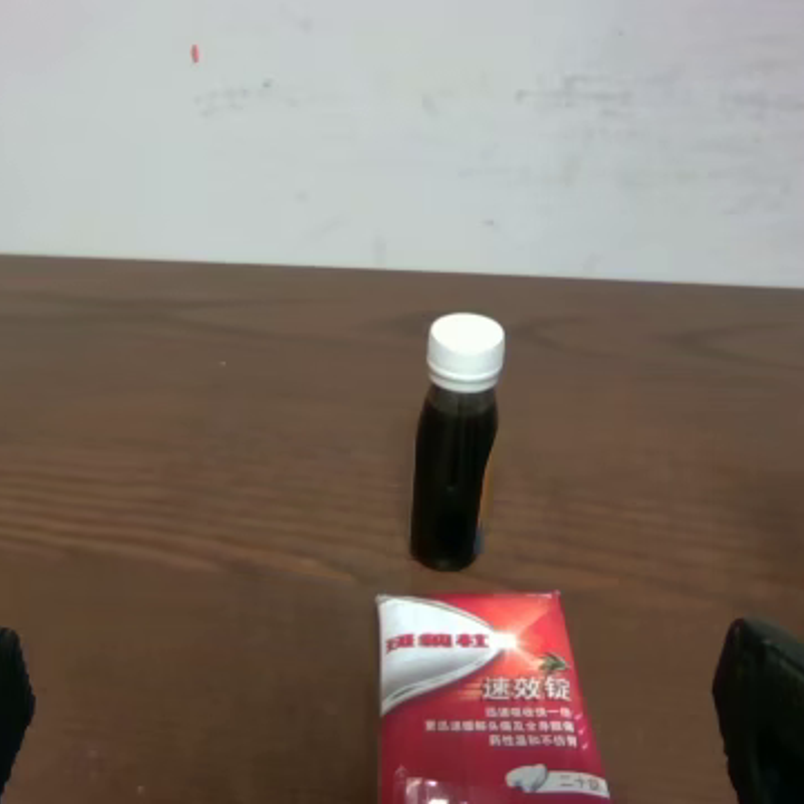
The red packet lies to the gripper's right.
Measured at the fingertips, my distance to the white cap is 0.20 m.
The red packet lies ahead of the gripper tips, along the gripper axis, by 0.09 m.
